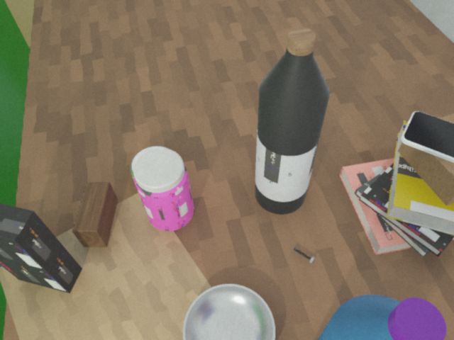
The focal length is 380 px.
From the camera, how far is the box seen at (x=35, y=251)? No need to be exact. Answer: Approximately 473 mm.
between point (x=169, y=24) and the block seen at (x=96, y=214) which is further from camera Answer: Point (x=169, y=24).
need distance point (x=114, y=201) to the jar seen at (x=164, y=188)
No need to be exact. Answer: approx 157 mm
200 mm: is the jar seen at (x=164, y=188) farther than that from the camera? Answer: Yes.
Which one's further back, point (x=332, y=67) or the bottle seen at (x=289, y=125)? Answer: That would be point (x=332, y=67).
Work out whether point (x=46, y=239) or point (x=166, y=105) is the more distant one. Answer: Point (x=166, y=105) is further away.
Looking at this photo, what's the depth of point (x=114, y=201)? No need to be exact. Answer: 650 mm from the camera.
In this photo, does point (x=262, y=138) lie less than 200 mm from the point the shot was taken from? Answer: No.
